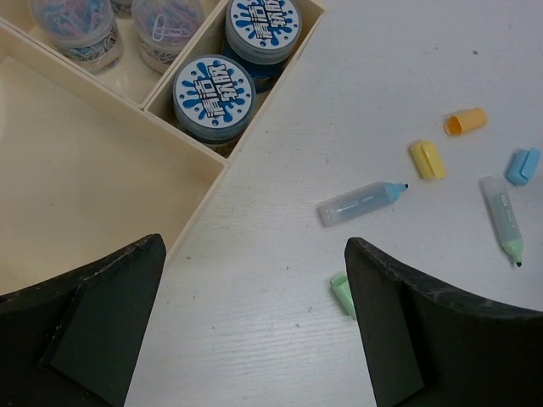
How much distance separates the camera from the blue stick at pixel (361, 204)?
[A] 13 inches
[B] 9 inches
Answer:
[A]
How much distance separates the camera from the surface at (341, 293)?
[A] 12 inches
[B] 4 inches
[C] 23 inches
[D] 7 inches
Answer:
[A]
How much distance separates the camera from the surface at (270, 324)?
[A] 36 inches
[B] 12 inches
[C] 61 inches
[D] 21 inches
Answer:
[B]
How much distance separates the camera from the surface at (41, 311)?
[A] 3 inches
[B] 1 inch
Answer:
[A]
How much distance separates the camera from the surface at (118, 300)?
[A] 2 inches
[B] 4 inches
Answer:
[B]
